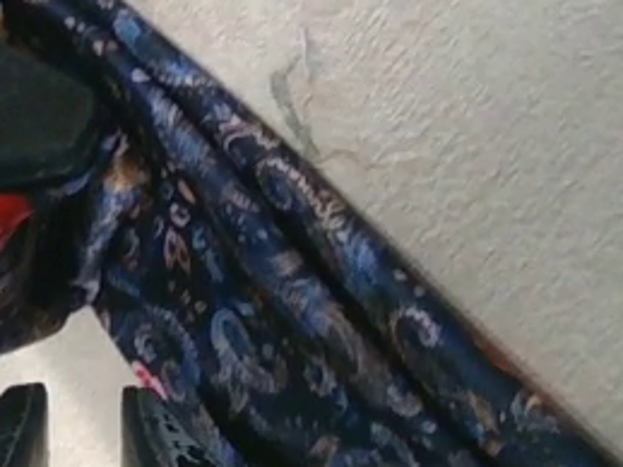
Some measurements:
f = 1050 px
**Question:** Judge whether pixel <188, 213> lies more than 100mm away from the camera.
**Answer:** Yes

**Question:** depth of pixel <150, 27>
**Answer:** It's roughly 140mm from the lens.

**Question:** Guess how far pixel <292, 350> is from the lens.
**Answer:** Pixel <292, 350> sits about 139mm away.

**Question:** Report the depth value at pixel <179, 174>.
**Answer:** That's 142mm.

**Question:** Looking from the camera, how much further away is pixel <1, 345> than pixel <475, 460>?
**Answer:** It's 34mm deeper.

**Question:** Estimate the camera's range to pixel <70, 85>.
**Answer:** 142mm or so.

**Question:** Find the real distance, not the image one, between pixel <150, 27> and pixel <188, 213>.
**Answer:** About 26mm.

